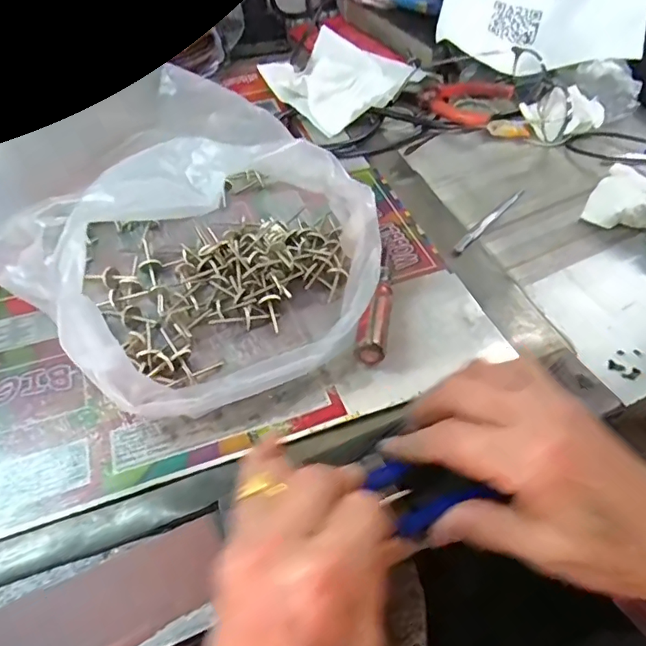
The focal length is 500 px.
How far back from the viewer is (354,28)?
671mm

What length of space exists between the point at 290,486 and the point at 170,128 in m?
0.33

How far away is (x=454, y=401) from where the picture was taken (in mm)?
234

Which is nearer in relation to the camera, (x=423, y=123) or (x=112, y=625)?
(x=112, y=625)

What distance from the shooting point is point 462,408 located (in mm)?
230

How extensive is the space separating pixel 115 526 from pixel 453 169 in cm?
39.1

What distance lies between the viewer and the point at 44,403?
0.30 metres

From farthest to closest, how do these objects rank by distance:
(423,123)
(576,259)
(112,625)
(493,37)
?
(493,37)
(423,123)
(576,259)
(112,625)

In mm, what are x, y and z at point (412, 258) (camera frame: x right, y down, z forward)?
(68, -49, 383)

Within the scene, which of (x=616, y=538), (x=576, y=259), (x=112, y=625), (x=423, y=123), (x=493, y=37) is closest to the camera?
(x=616, y=538)

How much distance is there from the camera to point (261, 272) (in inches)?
14.05

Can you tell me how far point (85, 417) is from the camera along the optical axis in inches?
11.67

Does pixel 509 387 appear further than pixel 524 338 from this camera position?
No

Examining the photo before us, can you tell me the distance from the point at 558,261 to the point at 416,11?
0.40m

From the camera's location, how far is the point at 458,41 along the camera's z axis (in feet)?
1.79

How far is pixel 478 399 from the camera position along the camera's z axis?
22.7 centimetres

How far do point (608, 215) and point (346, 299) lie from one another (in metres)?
0.23

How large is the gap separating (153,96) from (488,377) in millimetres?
363

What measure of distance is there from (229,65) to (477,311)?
1.538ft

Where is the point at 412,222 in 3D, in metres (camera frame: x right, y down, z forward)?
(0.073, -0.082, 0.411)

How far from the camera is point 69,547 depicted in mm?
249

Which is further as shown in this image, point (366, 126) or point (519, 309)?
point (366, 126)

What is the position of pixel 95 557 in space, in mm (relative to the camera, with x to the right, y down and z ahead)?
(-112, 115, 248)
